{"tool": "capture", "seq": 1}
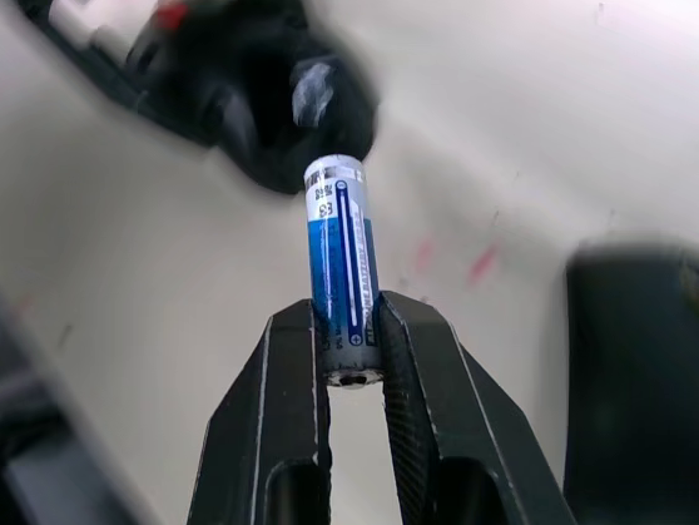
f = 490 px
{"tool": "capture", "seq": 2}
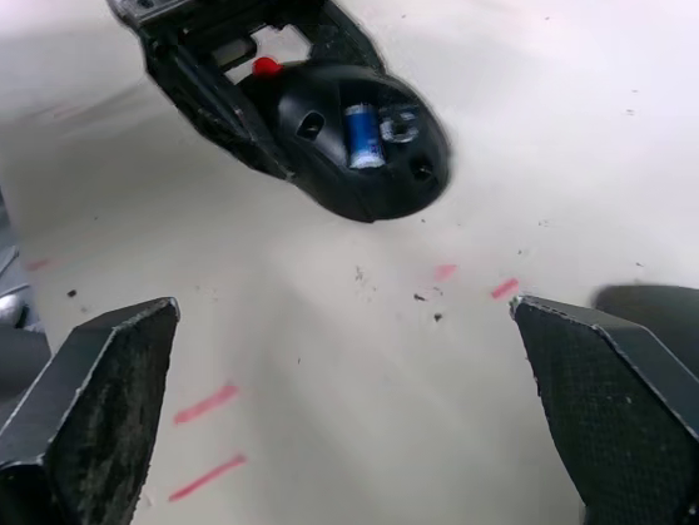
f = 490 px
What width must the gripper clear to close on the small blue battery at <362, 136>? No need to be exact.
A grasp on the small blue battery at <362, 136> requires a jaw opening of about 1 cm.
